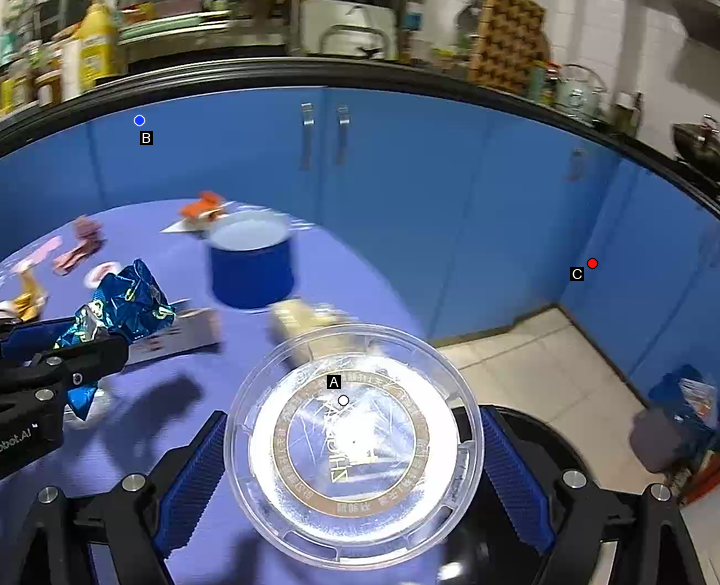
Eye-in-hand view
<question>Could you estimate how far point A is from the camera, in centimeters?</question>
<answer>11.8 centimetres</answer>
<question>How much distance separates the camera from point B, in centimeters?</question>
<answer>37.4 centimetres</answer>
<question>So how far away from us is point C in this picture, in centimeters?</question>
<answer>110.7 centimetres</answer>
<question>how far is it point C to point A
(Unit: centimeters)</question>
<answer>136.1 centimetres</answer>
